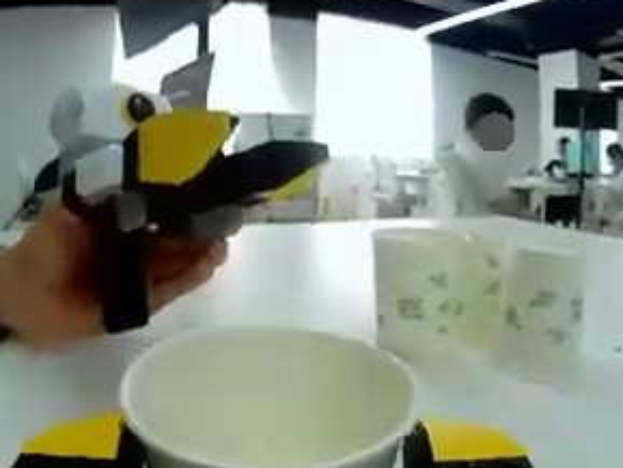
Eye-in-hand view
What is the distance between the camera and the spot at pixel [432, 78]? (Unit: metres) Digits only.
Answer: 5.68
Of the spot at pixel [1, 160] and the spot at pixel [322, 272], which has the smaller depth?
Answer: spot at pixel [322, 272]
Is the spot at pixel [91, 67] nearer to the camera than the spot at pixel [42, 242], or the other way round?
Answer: spot at pixel [42, 242]
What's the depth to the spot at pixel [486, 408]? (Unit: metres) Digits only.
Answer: 0.24
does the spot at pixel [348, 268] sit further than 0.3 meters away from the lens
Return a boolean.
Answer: True
